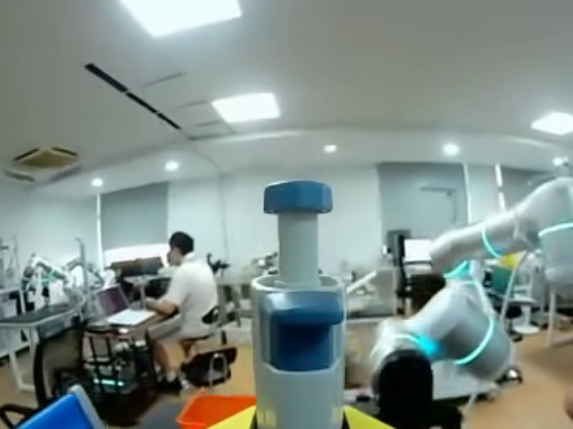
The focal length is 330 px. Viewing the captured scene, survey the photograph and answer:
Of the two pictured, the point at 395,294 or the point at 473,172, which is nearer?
the point at 395,294

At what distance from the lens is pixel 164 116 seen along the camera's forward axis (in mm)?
3256

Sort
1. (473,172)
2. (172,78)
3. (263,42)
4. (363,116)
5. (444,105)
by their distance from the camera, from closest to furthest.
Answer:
(263,42) → (172,78) → (444,105) → (363,116) → (473,172)

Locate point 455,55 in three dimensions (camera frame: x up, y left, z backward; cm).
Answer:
(136.0, -130.3, -221.1)

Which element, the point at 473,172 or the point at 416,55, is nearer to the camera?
the point at 416,55

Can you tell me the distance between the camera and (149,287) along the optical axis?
15.565 feet

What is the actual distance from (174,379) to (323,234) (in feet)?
11.650

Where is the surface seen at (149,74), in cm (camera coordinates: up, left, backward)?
(117.7, 107.7, -233.9)

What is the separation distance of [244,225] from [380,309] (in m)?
3.849

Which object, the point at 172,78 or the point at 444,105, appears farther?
the point at 444,105

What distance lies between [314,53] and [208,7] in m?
1.001

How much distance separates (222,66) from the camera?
2459mm

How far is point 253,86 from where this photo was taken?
2899 millimetres

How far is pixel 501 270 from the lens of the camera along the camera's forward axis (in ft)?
7.464

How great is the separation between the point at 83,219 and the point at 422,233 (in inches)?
249.69

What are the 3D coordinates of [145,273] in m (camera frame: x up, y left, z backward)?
(-0.973, 2.522, -5.502)

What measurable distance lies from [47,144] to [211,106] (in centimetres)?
196.7

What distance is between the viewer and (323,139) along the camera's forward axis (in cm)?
429.8

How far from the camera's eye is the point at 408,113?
357.2 centimetres

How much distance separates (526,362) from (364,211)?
11.771 ft

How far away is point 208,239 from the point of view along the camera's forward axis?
5622 mm

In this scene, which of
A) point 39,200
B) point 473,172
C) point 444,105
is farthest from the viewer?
point 473,172

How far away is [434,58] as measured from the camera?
232.1cm
